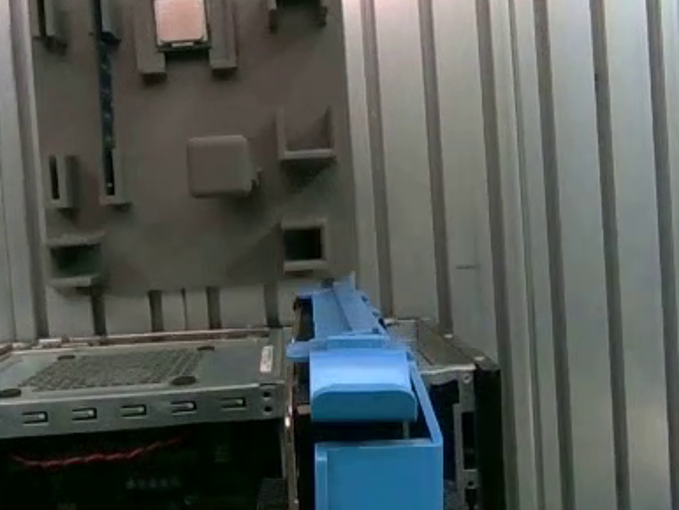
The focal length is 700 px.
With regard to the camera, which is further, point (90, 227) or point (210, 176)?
point (90, 227)

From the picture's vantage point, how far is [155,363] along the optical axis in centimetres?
37.2

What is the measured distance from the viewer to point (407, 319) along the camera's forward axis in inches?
19.23

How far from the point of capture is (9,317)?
47.3 centimetres

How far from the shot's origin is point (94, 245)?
17.77 inches

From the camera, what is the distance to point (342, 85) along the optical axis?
47.4cm

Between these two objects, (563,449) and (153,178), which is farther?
(563,449)

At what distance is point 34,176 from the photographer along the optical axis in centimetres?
46.9

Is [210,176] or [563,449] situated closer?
[210,176]

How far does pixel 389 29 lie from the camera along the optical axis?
0.480m

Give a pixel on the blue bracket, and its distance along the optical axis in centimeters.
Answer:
[370, 489], 11.3 centimeters

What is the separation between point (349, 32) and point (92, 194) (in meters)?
0.207

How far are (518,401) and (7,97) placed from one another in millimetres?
412

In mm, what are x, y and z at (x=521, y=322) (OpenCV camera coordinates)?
(127, 47, 496)

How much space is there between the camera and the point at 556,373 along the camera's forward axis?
500mm

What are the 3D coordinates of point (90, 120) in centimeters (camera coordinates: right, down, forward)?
(-16.7, -9.0, 46.1)

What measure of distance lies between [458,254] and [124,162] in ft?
0.778

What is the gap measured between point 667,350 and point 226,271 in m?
0.317
